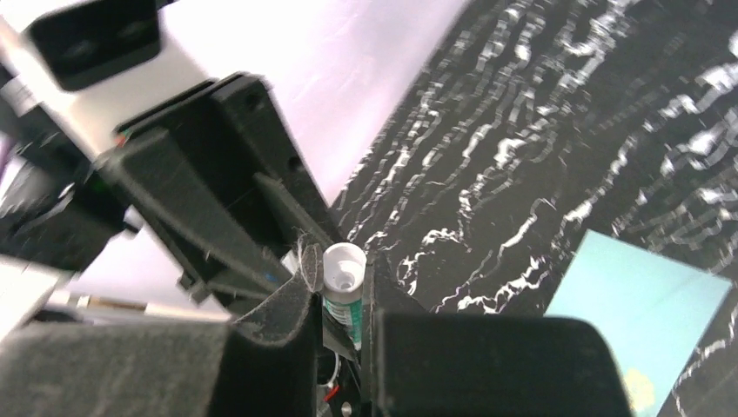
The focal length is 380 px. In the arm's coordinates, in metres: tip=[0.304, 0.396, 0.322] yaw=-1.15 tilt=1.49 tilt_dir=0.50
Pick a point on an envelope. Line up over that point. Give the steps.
Envelope: pixel (647, 299)
Spot straight below the gripper: (619, 359)
Gap right in the picture ~ 0.038 m
Gap up in the picture ~ 0.040 m
Picture right, in the arm's axes = (cos(yaw), sin(yaw)) = (cos(-1.15), sin(-1.15)) = (0.408, -0.913)
Picture up, in the arm's axes = (-sin(yaw), cos(yaw)) = (0.913, 0.408)
Move = gap right * picture right + gap up * picture up = 0.038 * (0.408, -0.913) + 0.040 * (0.913, 0.408) = (0.052, -0.018) m
Goal = tip + move = (0.304, 0.396) + (0.052, -0.018) = (0.356, 0.378) m
Length of the move = sqrt(0.052**2 + (-0.018)**2) = 0.055 m
Already lined up (within 0.02 m)? 0.055 >= 0.02, so no
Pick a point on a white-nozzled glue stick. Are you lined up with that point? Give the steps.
White-nozzled glue stick: pixel (345, 256)
Spot straight below the gripper: (619, 359)
Gap right in the picture ~ 0.012 m, ignoring height (the point only appears left of the landing spot because of the viewpoint)
Gap up in the picture ~ -0.009 m, ignoring height (the point only appears above the landing spot because of the viewpoint)
Picture right, in the arm's axes = (cos(yaw), sin(yaw)) = (cos(-1.15), sin(-1.15)) = (0.408, -0.913)
Picture up, in the arm's axes = (-sin(yaw), cos(yaw)) = (0.913, 0.408)
Move = gap right * picture right + gap up * picture up = 0.012 * (0.408, -0.913) + (-0.009) * (0.913, 0.408) = (-0.003, -0.015) m
Goal = tip + move = (0.304, 0.396) + (-0.003, -0.015) = (0.301, 0.381) m
Length of the move = sqrt((-0.003)**2 + (-0.015)**2) = 0.015 m
Lined up (within 0.02 m)? 0.015 < 0.02, so yes
